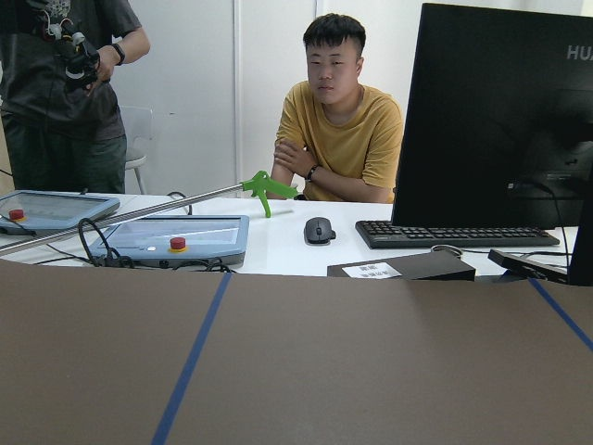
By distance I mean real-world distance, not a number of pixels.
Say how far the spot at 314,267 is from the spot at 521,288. roughly 0.350 meters
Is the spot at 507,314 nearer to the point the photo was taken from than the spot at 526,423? no
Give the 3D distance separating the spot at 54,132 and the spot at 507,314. It's about 1.321 meters.
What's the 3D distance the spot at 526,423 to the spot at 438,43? About 0.451 meters apart.
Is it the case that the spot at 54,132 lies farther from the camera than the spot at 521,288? yes
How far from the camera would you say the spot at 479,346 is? Somewhere near 0.428 meters.
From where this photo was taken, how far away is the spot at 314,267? 0.782 meters.
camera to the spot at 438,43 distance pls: Somewhere near 0.559 meters.
